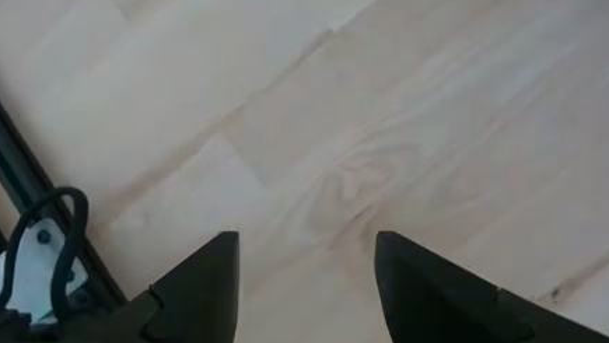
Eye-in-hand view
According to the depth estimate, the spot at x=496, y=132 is 25.9 centimetres from the camera.
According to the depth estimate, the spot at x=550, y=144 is 25.4 centimetres from the camera.
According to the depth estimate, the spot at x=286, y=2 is 28.2 centimetres from the camera.
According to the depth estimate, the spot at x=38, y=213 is 27.5 centimetres from the camera.
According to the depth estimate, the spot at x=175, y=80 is 29.0 centimetres from the camera.
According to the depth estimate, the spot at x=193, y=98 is 28.8 centimetres from the camera.
